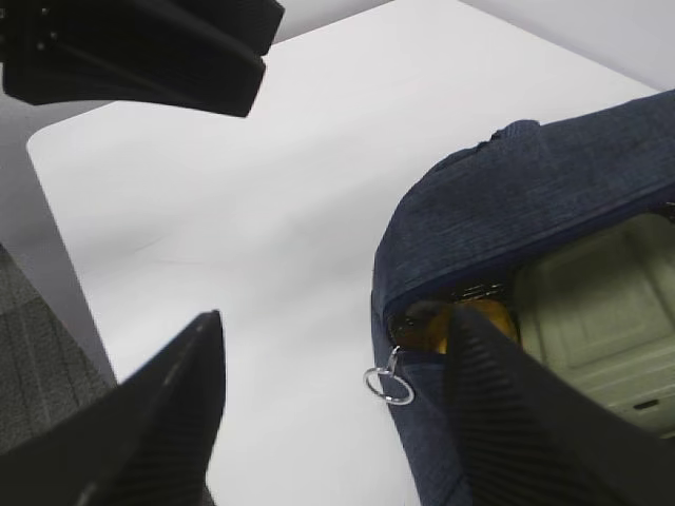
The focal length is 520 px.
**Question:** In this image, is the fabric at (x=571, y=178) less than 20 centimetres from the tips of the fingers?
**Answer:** Yes

